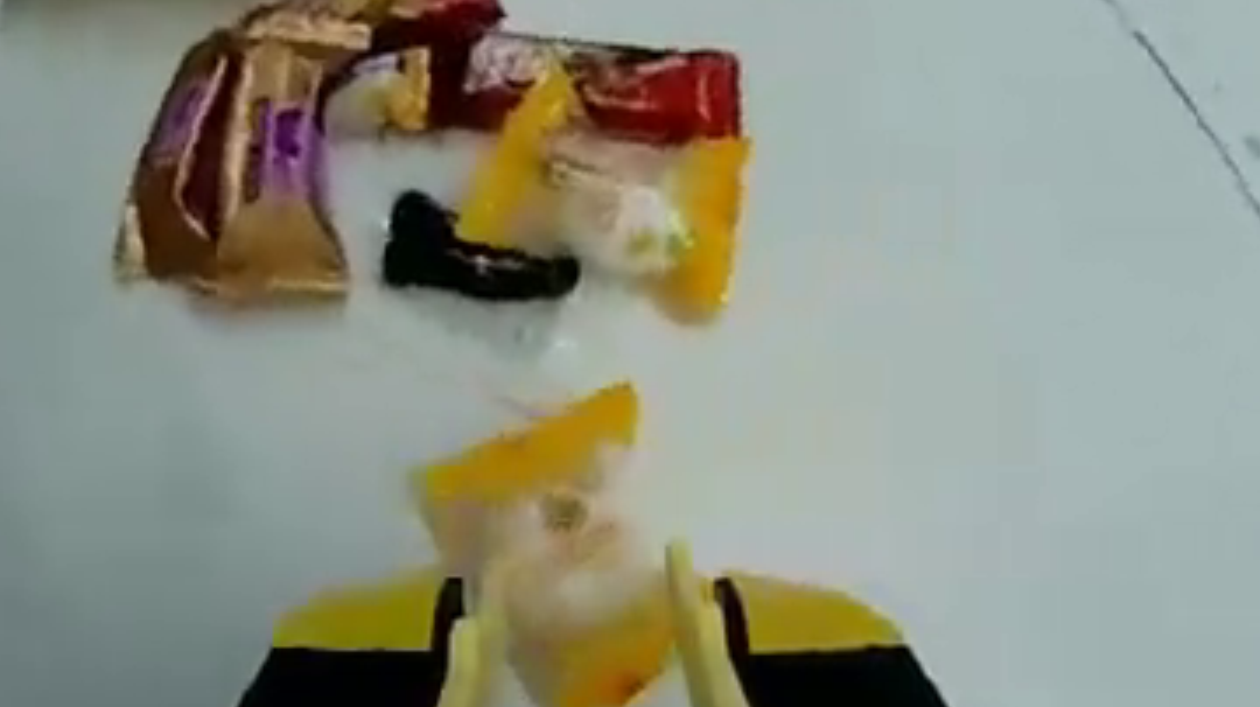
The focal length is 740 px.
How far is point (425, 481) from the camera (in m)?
0.17
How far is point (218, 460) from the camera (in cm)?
16.6
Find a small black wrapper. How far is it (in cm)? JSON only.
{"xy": [425, 257], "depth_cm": 18.5}
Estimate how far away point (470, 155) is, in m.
0.21
